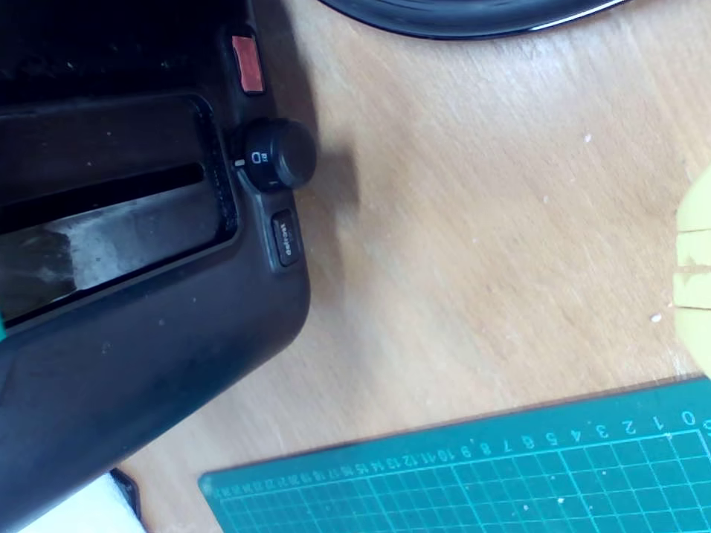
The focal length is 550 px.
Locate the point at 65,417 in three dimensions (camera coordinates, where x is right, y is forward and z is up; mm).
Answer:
(-103, 199, -54)

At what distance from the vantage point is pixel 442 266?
316 millimetres

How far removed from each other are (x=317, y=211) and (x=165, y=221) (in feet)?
0.42

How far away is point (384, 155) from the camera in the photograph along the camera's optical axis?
1.037ft

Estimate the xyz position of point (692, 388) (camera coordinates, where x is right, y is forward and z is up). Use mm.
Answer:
(162, 261, -59)

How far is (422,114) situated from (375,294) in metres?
0.11

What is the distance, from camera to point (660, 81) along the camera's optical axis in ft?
0.78

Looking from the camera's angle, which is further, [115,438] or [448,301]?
[448,301]

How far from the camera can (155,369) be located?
0.23 m

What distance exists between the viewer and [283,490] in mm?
453

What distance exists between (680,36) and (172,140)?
0.22 metres

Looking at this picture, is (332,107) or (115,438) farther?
(332,107)

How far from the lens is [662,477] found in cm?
28.1

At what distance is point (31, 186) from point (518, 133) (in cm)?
21.1

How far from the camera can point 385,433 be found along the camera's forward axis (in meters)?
0.38

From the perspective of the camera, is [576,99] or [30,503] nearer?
[30,503]

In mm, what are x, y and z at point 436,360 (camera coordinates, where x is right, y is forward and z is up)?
(50, 338, -58)

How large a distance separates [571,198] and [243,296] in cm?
16.9

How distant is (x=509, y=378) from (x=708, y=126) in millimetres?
160

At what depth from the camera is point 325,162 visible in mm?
338

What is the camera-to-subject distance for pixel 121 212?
0.723 ft
